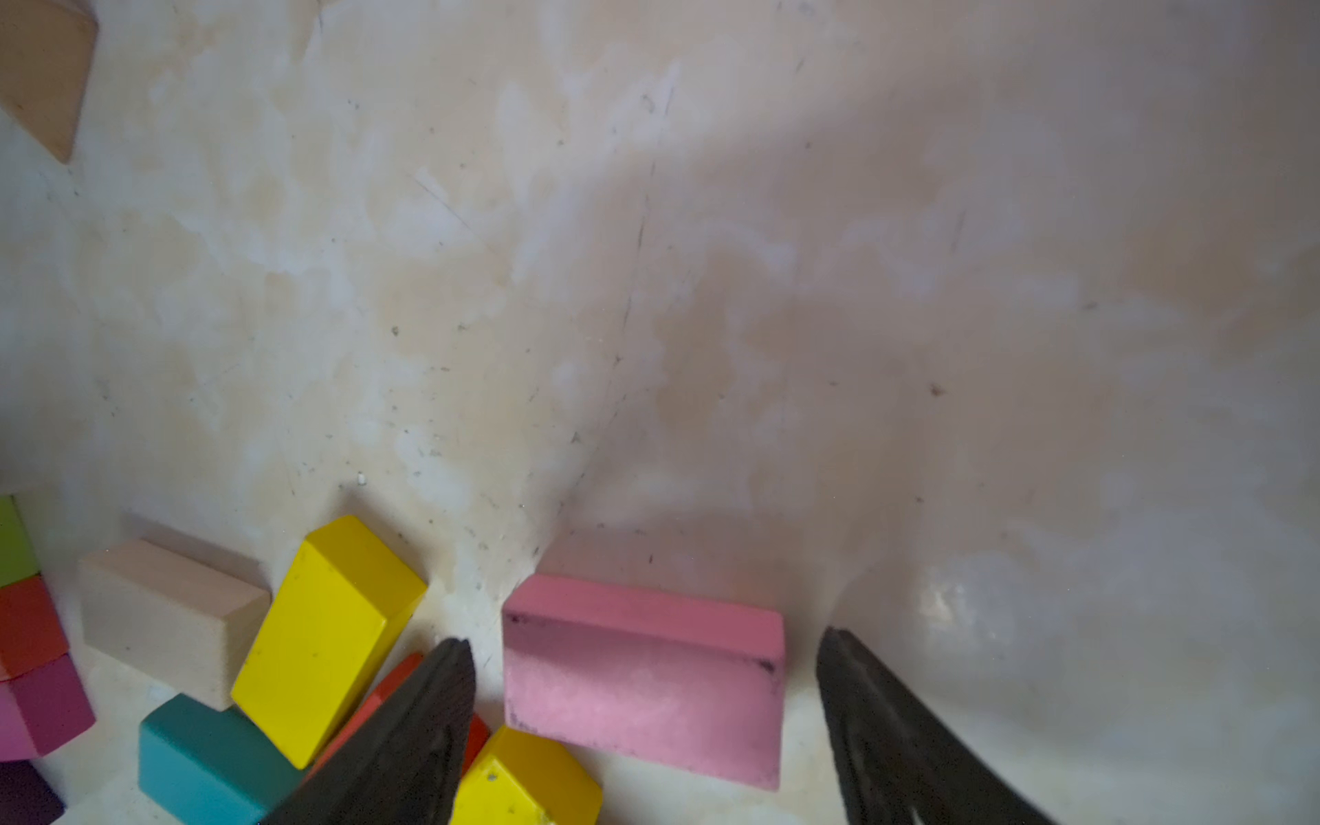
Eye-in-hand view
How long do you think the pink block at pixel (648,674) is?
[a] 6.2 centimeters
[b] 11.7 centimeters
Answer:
a
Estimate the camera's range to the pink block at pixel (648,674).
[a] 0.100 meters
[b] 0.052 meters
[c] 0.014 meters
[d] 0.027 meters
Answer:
a
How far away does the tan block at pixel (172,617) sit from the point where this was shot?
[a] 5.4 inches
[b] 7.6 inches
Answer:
a
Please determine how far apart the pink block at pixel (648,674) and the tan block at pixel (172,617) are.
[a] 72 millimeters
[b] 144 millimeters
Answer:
b
